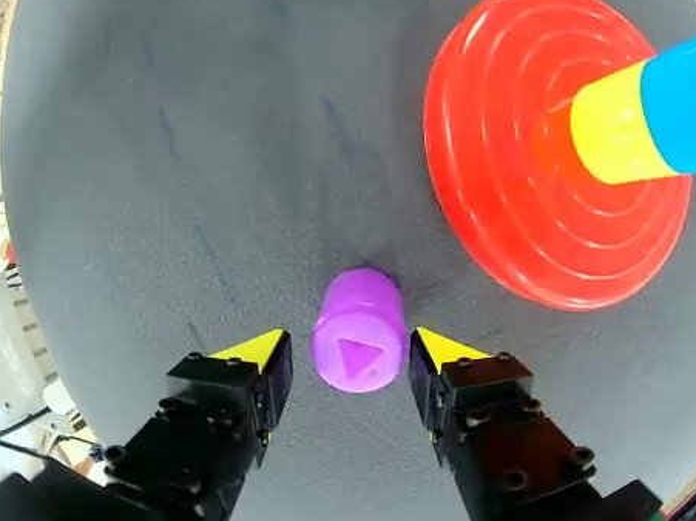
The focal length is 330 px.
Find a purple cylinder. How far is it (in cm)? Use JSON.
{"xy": [357, 339], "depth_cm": 9.9}
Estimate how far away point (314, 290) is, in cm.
15.2
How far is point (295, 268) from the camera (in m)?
0.15
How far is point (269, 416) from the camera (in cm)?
8.3
